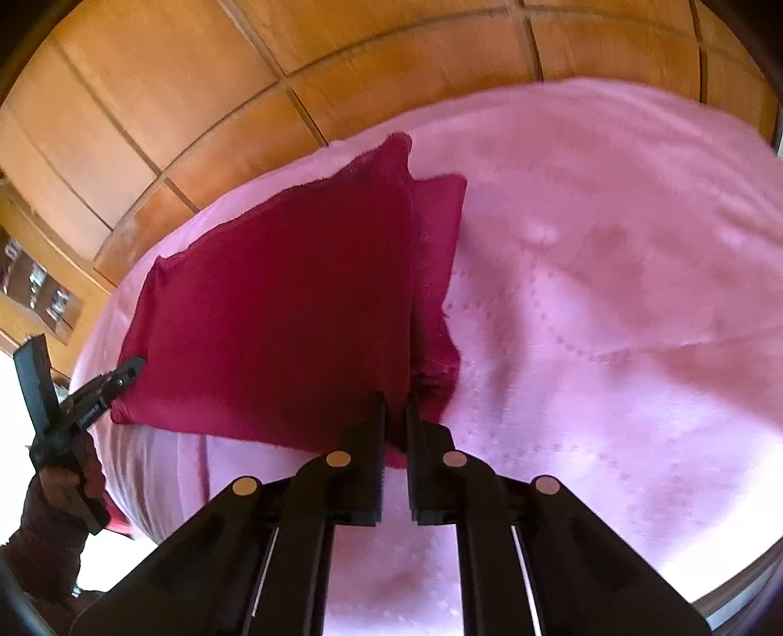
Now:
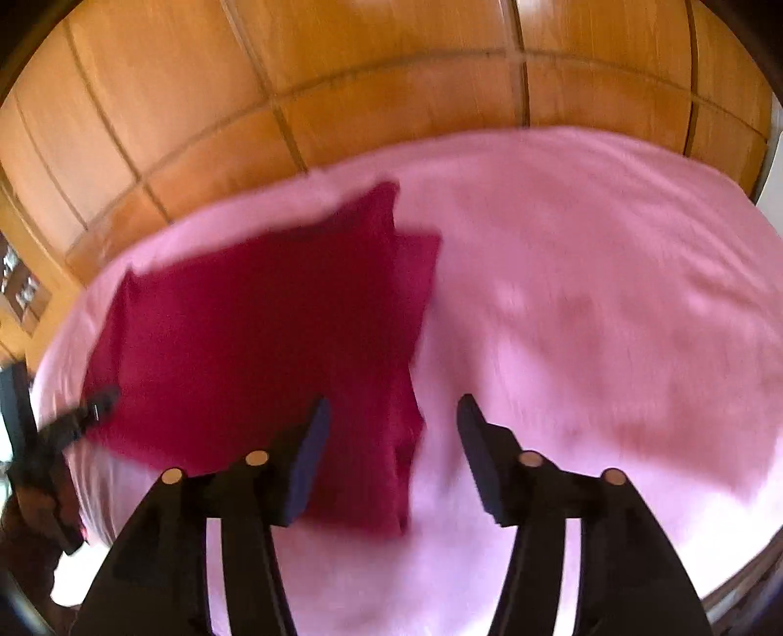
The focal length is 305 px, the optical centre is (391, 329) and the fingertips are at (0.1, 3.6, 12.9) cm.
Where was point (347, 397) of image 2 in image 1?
[374, 338]
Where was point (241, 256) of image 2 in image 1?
[262, 220]
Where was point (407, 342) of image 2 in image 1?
[436, 279]
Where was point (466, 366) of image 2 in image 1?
[503, 299]
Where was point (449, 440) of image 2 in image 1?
[490, 373]
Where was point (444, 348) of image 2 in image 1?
[478, 284]
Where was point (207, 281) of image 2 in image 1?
[232, 250]
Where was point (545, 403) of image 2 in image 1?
[590, 333]
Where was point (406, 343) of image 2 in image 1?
[434, 280]
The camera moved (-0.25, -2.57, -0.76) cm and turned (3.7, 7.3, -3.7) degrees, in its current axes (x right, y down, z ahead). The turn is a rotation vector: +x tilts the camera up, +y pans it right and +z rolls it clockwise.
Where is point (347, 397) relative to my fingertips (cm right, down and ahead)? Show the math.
Match in image 1: (374, 338)
Lens distortion: small
Corrected for the turn = (374, 338) rotated by (-3.7, -7.3, 3.7) degrees = (333, 356)
Parallax in y = 356 - 397 = -41 px
Pixels from centre = 356 - 329 = 27 px
Depth = (focal length · move down - pixels from centre · move ahead) / parallax = (305 · (-2.57) - 27 · (-0.76)) / (-41) = (-783.85 - (-20.52)) / (-41) = -763.33 / (-41) = 18.6 cm
Right of the camera ≈ -2.8 cm
Down from the camera ≈ 4.3 cm
Offset = (right, down, depth) - fingertips = (-2.8, 4.3, 18.6) - (0.1, 3.6, 12.9) = (-2.9, 0.7, 5.7) cm
Would the fingertips close on that exact spot? no
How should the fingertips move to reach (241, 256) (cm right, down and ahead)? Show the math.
Match in image 1: (262, 220)
Lens distortion: too large to triangulate
Depth by eye ≈ 28.2 cm
Right of the camera ≈ -15.6 cm
Down from the camera ≈ -7.5 cm
Offset = (right, down, depth) - fingertips = (-15.6, -7.5, 28.2) - (0.1, 3.6, 12.9) = (-15.7, -11.1, 15.3) cm
Would the fingertips close on that exact spot? no
